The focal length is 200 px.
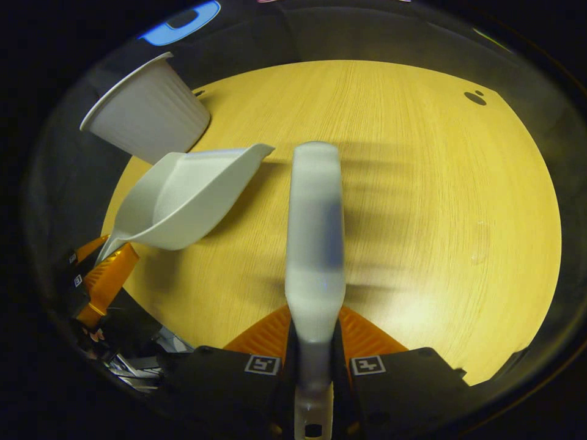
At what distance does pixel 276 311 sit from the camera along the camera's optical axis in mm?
124

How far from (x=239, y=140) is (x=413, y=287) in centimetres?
32.1

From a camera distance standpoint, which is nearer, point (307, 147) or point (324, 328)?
point (324, 328)

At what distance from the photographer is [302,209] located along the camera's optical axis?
0.360ft

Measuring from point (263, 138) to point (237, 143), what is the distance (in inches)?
1.75

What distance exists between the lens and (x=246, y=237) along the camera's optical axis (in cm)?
22.5

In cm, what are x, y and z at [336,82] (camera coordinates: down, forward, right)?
(-27.8, 25.9, 6.8)

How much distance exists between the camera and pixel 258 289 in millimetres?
206

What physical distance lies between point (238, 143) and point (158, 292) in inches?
12.20

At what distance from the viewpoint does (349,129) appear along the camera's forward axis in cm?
22.3

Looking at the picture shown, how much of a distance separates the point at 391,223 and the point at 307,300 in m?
0.136

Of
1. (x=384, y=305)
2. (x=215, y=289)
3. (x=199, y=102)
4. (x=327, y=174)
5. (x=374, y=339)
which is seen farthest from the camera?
(x=199, y=102)

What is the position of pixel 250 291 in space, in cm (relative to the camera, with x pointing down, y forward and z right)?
(9.3, 20.8, -5.1)

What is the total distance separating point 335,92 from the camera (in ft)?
0.823

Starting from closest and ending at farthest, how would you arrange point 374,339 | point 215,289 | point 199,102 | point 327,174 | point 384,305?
point 374,339, point 327,174, point 384,305, point 215,289, point 199,102

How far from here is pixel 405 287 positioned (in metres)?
0.161

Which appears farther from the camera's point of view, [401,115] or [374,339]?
[401,115]

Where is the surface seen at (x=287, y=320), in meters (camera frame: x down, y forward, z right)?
(0.075, 0.113, -0.005)

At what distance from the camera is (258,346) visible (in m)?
0.083

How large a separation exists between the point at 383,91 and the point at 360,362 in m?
0.372

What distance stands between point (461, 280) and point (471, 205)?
10.0cm

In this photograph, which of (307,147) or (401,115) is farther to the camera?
(401,115)

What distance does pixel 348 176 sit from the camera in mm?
208
